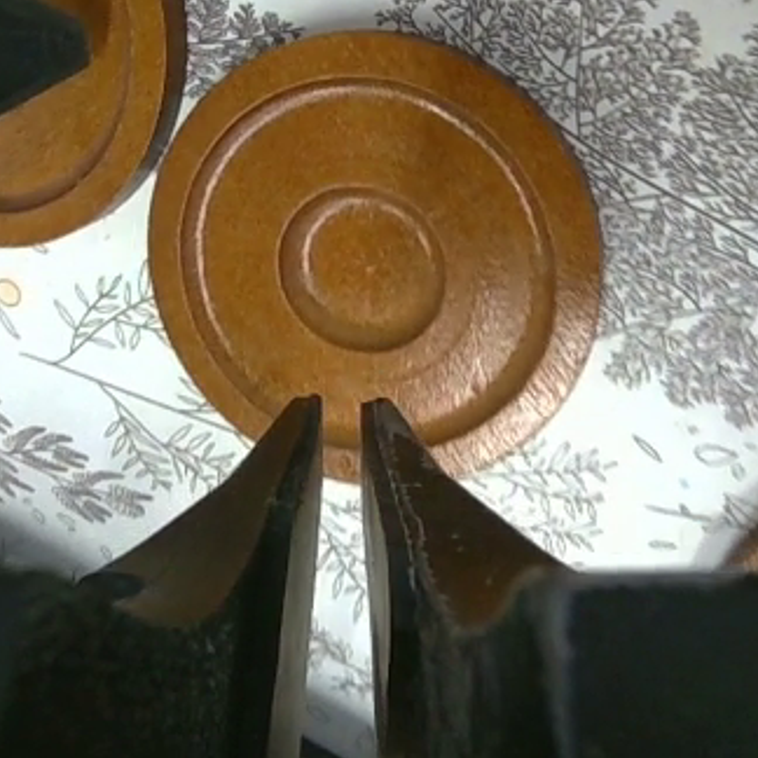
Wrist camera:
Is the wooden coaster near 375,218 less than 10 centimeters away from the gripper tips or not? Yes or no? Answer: yes
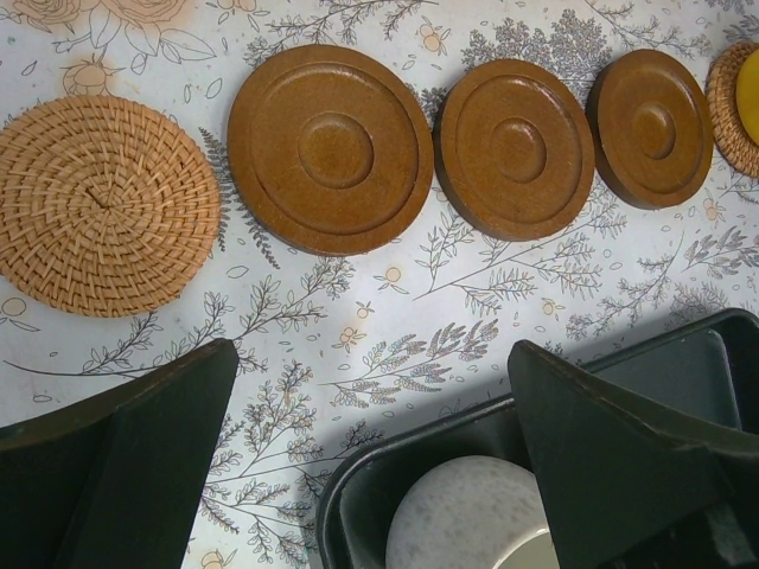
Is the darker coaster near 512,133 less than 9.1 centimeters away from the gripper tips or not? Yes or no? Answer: no
